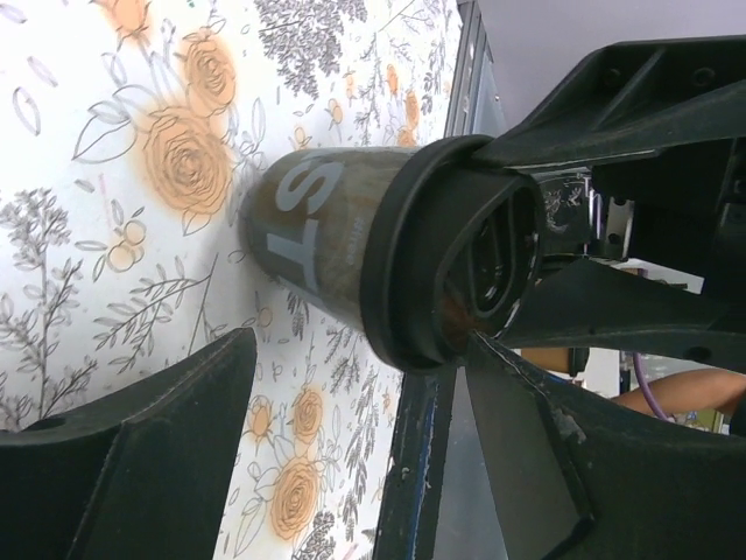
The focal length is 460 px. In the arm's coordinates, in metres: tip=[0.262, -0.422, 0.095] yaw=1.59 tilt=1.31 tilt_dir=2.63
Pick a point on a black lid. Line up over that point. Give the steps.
Black lid: pixel (451, 251)
Spot straight below the gripper: (359, 339)
Error right in the picture ≈ -0.008 m (measured parallel to the ground, though from here the point appears right of the landing spot)
Error up in the picture ≈ 0.025 m
Picture right, in the arm's axes = (cos(yaw), sin(yaw)) = (cos(1.59), sin(1.59)) = (-0.019, 1.000)
Picture up, in the arm's axes = (-sin(yaw), cos(yaw)) = (-1.000, -0.019)
Move = error right × picture right + error up × picture up = -0.008 × (-0.019, 1.000) + 0.025 × (-1.000, -0.019) = (-0.025, -0.008) m
Target = tip + move = (0.262, -0.422) + (-0.025, -0.008) = (0.237, -0.430) m
Distance to move = √((-0.025)² + (-0.008)²) = 0.026 m
Lined up to begin with (within 0.02 m)? 0.026 ≥ 0.02, so no
